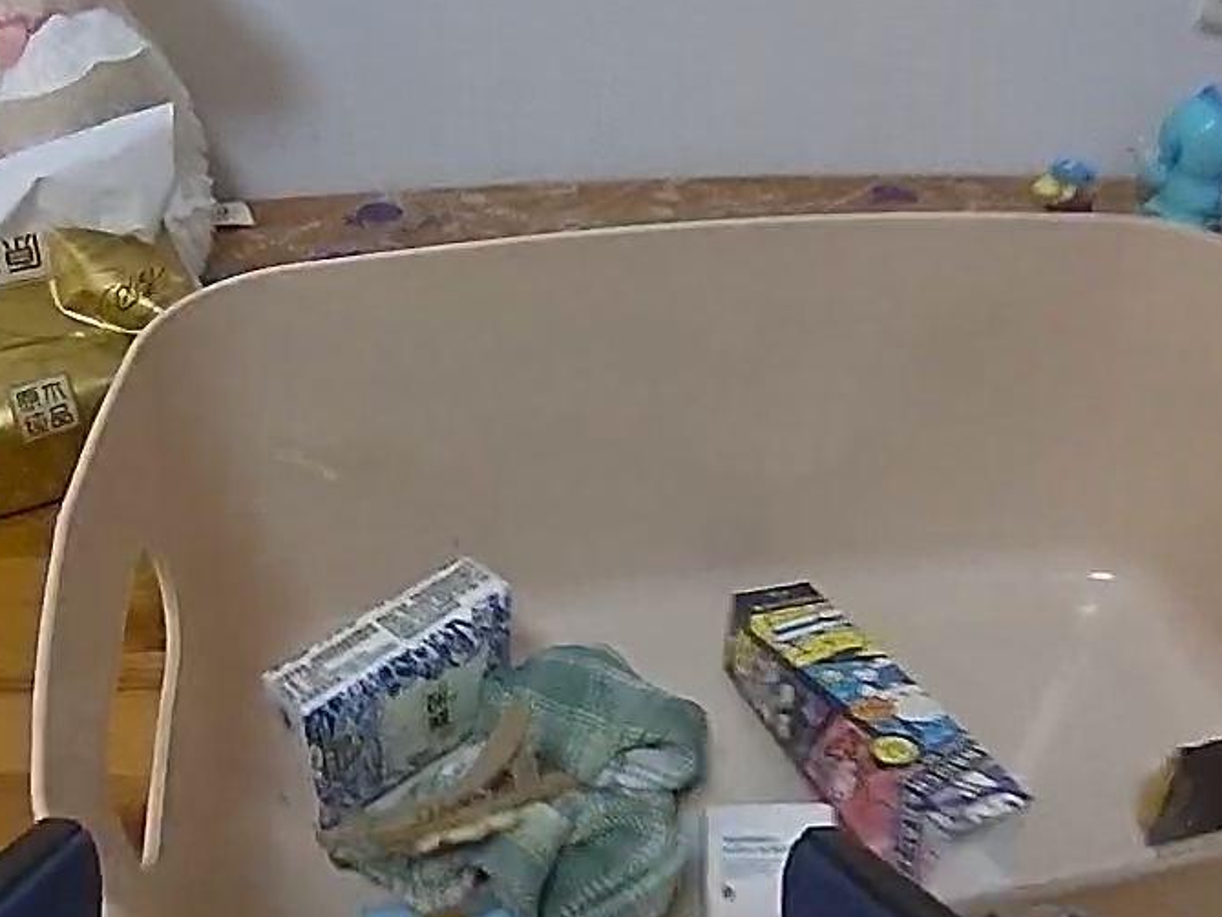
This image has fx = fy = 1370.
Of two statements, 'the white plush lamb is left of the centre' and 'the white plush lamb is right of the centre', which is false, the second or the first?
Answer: the second
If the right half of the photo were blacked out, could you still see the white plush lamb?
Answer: yes
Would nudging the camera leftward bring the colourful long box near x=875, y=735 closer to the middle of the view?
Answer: no
